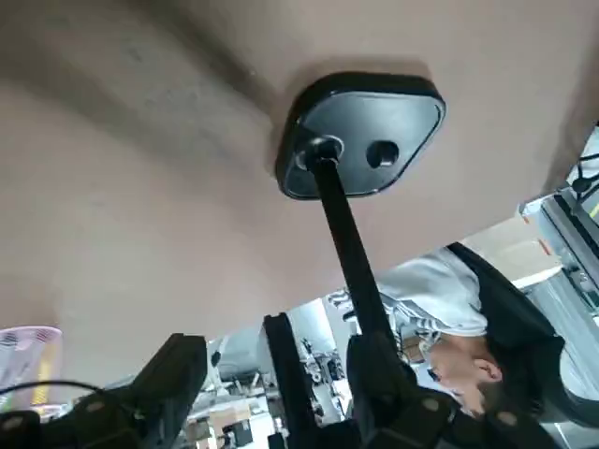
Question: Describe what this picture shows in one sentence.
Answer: A dark rounded-square plate on a black rod is seen against a plain tan surface, with black gripper parts along the bottom edge and a person in a cluttered room at the lower right.

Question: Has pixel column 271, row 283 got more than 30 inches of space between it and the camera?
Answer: no

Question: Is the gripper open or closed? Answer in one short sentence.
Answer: The gripper looks open, with a gap between its black jaws.

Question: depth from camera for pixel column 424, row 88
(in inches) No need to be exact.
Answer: 10

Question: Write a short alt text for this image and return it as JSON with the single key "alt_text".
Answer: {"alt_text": "Tilted view of a dark plate with rounded corners on a black rod, with a tan surface behind it and a person in a busy workspace"}

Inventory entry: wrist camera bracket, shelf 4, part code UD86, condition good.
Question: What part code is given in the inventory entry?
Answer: Part code UD86

